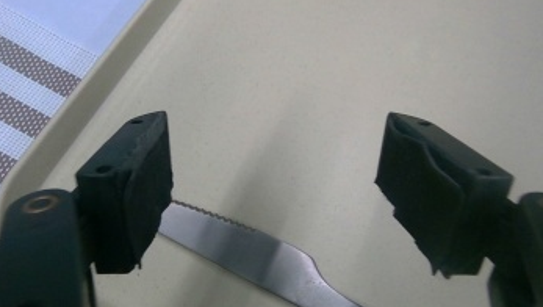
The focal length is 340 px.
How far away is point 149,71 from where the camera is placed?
0.163m

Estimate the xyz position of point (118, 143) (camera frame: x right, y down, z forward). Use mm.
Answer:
(-40, -3, 85)

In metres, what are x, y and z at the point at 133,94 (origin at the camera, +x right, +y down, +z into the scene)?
(-0.066, -0.028, 0.158)

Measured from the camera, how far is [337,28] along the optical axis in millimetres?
192

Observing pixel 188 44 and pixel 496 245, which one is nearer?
pixel 496 245

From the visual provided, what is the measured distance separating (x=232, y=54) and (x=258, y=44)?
0.052 feet

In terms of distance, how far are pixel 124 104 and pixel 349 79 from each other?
4.56 inches

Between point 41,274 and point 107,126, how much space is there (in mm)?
110

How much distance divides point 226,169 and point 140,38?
0.253 feet

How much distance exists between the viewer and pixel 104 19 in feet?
0.557

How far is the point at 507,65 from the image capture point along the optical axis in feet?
0.676

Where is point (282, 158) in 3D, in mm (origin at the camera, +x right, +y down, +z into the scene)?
(5, 3, 163)

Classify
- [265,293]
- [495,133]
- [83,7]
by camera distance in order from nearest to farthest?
1. [265,293]
2. [83,7]
3. [495,133]

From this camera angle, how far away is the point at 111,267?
0.077m

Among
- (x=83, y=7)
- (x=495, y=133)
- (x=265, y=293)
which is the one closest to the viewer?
(x=265, y=293)

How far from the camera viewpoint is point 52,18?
0.165 m

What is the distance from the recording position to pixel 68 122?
14.0 cm

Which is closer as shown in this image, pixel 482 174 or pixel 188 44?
pixel 482 174

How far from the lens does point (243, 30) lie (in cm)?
18.0

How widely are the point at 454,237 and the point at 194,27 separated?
15.3 centimetres

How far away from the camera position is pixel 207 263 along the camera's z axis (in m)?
0.143

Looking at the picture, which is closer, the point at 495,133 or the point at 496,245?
the point at 496,245

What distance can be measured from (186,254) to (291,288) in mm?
47
